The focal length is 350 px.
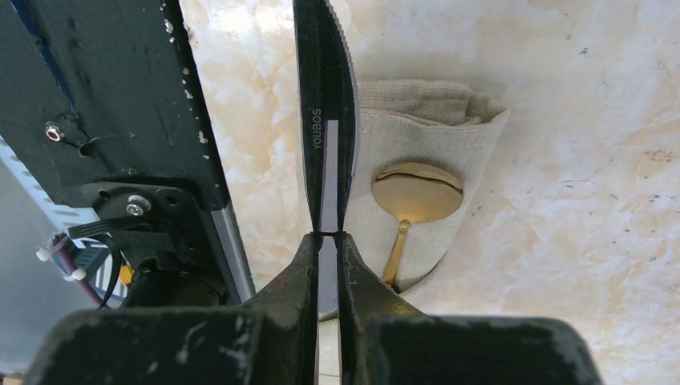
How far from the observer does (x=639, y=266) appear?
203mm

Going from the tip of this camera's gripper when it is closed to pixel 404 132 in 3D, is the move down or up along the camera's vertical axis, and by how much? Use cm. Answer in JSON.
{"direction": "up", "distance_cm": 4.3}

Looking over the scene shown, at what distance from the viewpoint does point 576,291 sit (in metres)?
0.225

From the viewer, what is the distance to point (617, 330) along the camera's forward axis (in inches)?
9.86

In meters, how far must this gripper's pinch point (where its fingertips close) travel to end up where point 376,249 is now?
0.048

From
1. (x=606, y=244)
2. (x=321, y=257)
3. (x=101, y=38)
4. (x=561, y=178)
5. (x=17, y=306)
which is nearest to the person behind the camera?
(x=321, y=257)

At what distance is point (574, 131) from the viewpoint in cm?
15.0

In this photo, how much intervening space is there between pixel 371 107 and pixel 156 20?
9.4cm

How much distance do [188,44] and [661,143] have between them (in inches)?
8.24

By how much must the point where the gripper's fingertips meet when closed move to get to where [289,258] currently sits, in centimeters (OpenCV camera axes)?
(-3.1, 2.3, 8.9)

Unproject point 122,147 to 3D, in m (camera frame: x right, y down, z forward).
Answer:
(-0.116, -0.025, 0.183)

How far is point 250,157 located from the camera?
7.18 inches

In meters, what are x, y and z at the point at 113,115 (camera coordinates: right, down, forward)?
(-0.113, -0.039, 0.171)

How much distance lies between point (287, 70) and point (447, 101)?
6.8 cm

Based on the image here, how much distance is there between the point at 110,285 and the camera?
25.5cm

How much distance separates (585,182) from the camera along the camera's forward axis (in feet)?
0.550

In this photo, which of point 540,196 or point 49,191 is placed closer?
point 540,196

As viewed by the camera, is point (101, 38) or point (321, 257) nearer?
point (321, 257)

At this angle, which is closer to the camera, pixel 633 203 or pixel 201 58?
pixel 201 58

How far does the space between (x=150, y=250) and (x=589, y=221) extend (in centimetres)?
27.0

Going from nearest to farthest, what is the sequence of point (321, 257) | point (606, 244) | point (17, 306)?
point (321, 257) → point (606, 244) → point (17, 306)

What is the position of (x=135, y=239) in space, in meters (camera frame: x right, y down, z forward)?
(-0.137, 0.030, 0.231)

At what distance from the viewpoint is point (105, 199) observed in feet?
0.679

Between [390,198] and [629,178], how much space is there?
0.116 m

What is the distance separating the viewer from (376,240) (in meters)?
0.184

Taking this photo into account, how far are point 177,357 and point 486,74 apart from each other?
5.72 inches

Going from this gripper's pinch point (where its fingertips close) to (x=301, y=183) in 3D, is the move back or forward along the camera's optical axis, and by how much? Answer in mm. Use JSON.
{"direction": "forward", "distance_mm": 30}
